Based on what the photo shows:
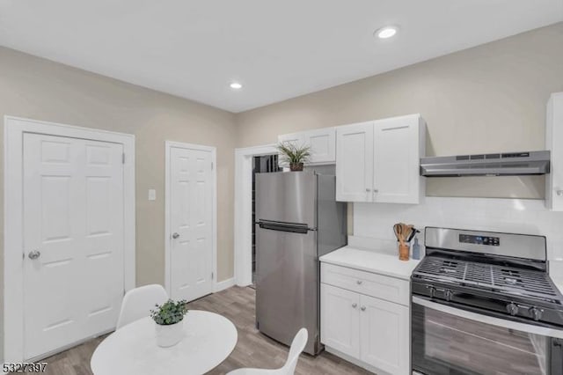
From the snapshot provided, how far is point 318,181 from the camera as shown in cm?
244

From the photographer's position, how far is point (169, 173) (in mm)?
3305

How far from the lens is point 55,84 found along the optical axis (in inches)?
96.6

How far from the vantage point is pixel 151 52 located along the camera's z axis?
2303mm

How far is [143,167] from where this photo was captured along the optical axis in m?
3.08

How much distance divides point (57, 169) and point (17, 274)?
95 cm

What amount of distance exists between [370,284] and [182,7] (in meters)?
2.47

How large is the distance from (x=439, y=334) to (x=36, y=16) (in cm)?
355

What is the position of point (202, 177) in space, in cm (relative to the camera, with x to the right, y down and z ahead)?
(-110, -14, 367)

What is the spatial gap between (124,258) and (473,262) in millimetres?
3393

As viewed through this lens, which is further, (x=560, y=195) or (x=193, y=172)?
(x=193, y=172)

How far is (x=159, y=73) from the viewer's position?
2.72 m

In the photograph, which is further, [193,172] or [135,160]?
[193,172]

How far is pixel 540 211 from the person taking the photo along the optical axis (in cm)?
196

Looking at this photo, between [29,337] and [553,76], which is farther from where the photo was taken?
[29,337]

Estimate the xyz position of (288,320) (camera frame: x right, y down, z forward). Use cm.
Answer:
(7, 129, 254)

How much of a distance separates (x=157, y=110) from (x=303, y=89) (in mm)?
1798

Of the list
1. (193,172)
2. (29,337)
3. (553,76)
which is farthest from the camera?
(193,172)

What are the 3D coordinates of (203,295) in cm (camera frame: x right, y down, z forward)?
(-110, 152, 369)

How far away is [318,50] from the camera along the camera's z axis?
228cm

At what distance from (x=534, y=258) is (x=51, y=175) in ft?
13.3

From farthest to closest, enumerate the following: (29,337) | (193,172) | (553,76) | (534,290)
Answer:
1. (193,172)
2. (29,337)
3. (553,76)
4. (534,290)

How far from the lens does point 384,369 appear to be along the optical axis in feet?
6.77
